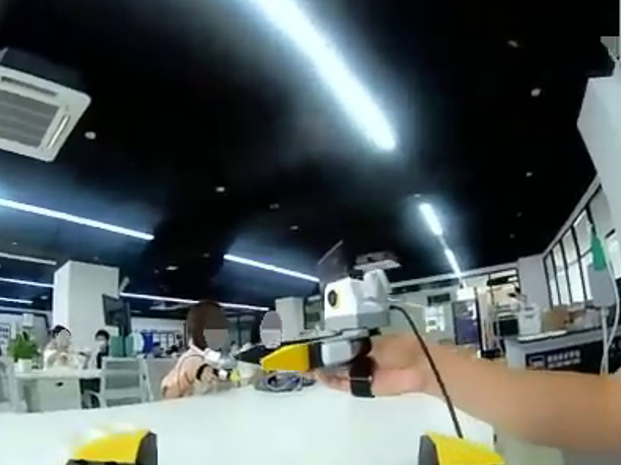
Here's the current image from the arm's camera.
- Need to know the nearer one: the spot at pixel (x=364, y=122) or the spot at pixel (x=379, y=19). Format: JSON
- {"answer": "spot at pixel (x=379, y=19)"}
- Estimate how far from the lens the spot at pixel (x=561, y=363) is. Use m. Format: JSON
- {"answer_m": 2.03}
- I'm trying to tell which is farther from the camera, the spot at pixel (x=289, y=35) or the spot at pixel (x=413, y=122). Format: JSON
- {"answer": "spot at pixel (x=413, y=122)"}
- I'd like the distance from the camera to the spot at pixel (x=308, y=63). Use m. Format: JSON
- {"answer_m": 2.08}
